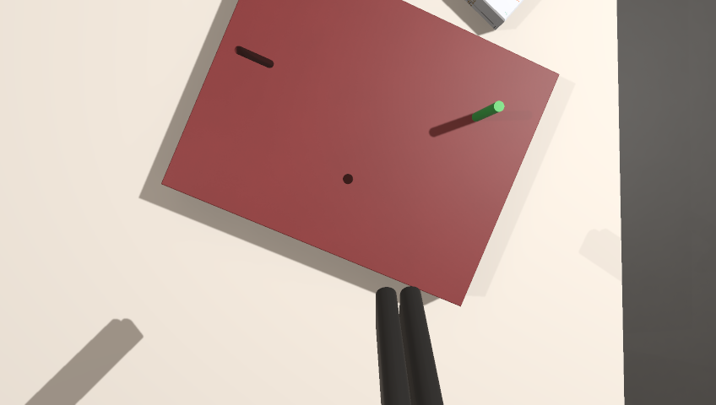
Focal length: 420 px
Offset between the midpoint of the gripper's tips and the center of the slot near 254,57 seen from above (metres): 0.126 m
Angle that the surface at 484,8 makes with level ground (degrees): 89°
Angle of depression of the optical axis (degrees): 85°
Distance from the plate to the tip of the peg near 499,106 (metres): 0.034 m
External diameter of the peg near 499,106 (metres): 0.006 m
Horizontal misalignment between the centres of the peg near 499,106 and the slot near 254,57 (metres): 0.138 m
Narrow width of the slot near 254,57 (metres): 0.005 m
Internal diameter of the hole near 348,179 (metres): 0.006 m
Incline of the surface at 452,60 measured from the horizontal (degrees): 0°
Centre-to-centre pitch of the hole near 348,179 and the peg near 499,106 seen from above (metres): 0.088 m
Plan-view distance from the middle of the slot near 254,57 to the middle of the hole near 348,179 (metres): 0.090 m
